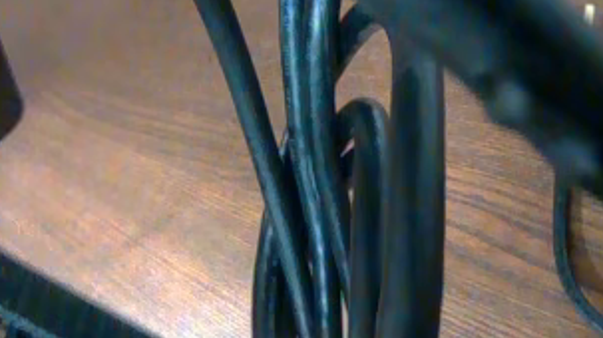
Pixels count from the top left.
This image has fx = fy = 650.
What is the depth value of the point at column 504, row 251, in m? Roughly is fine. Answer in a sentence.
The camera sees the point at column 504, row 251 at a depth of 0.26 m.
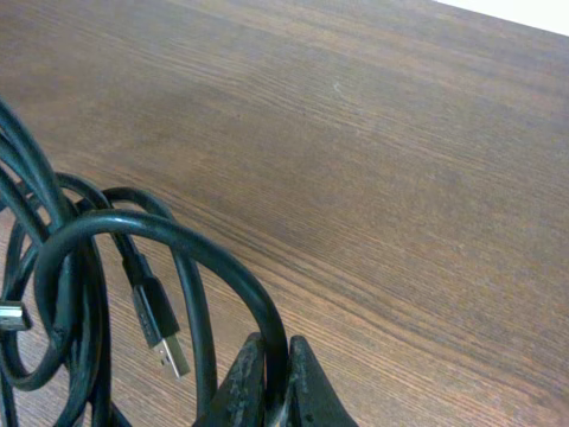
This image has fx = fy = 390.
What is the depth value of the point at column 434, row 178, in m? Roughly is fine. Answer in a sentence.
The camera sees the point at column 434, row 178 at a depth of 0.35 m.
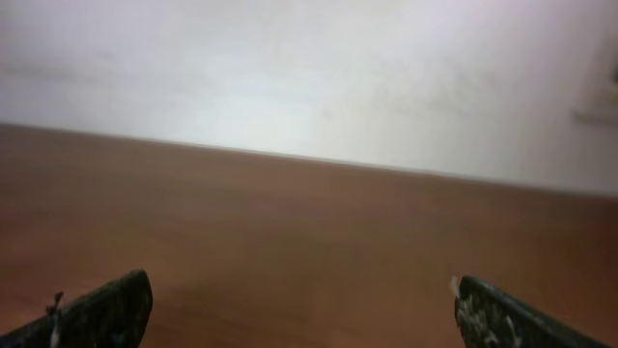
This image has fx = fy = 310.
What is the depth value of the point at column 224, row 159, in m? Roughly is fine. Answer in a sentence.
The camera sees the point at column 224, row 159 at a depth of 0.63 m.
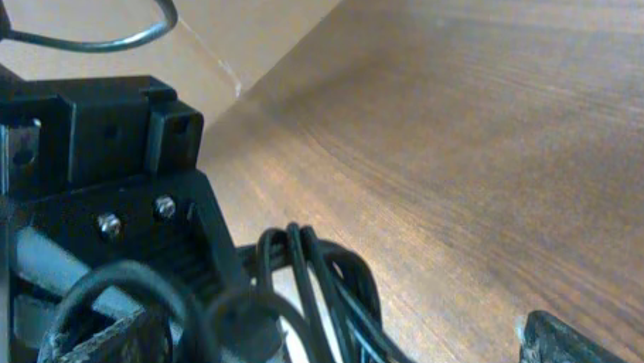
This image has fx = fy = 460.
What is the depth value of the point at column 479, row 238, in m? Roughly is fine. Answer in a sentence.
The camera sees the point at column 479, row 238 at a depth of 0.39 m.
